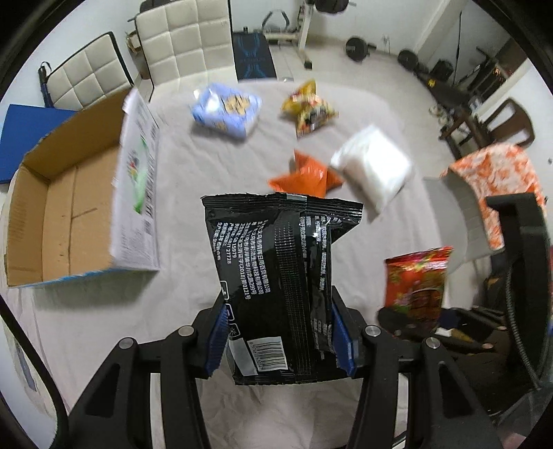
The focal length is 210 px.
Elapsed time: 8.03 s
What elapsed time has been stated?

The stated elapsed time is 8.03 s.

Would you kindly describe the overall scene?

A robotic gripper is positioned over a table that has a pale floral covering. Several colourful packets and an open box are on the table. Chairs and assorted equipment can be seen in the background.

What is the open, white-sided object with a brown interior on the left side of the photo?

It is an open box.

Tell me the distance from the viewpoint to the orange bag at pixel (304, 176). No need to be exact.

Roughly 10 in.

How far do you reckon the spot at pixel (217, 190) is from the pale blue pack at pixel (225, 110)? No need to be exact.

Roughly 5 in.

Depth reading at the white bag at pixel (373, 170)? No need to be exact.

Roughly 11 in.

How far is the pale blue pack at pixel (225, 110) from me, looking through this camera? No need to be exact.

Roughly 10 in.

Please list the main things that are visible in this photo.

The photo shows several packets of different colours, an open box, a table with a floral covering, chairs and robotic gripper parts.

